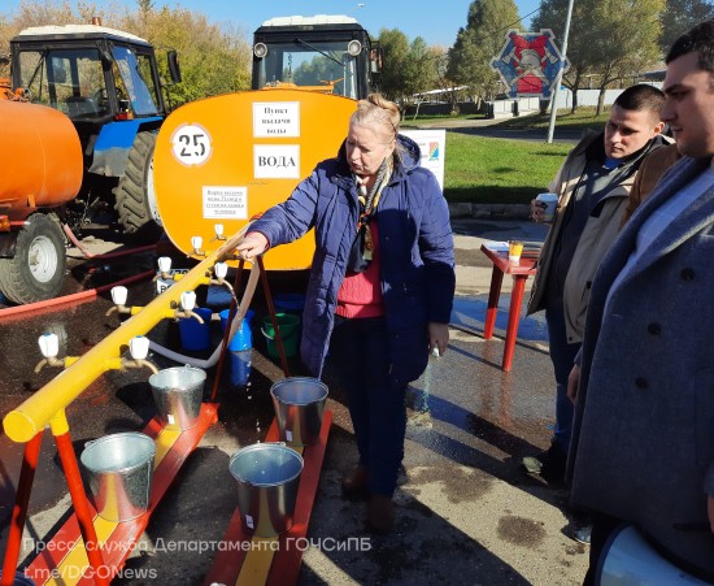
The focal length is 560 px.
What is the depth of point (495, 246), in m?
4.443
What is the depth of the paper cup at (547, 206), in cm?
262.7
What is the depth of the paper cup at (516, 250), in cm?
398.8
